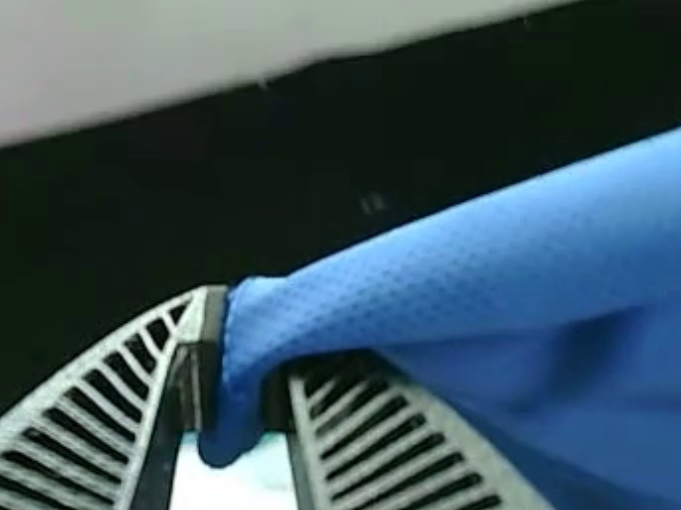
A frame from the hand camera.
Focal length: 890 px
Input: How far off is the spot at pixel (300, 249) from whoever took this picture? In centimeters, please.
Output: ~53.8 cm.
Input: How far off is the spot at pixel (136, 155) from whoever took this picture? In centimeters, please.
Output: ~66.1 cm.
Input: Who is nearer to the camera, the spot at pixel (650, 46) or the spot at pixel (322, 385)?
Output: The spot at pixel (322, 385).
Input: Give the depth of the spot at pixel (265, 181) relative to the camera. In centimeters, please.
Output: ~58.7 cm.
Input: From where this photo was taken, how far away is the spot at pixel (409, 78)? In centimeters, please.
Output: ~59.6 cm.
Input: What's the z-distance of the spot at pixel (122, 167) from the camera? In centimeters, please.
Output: ~65.8 cm.
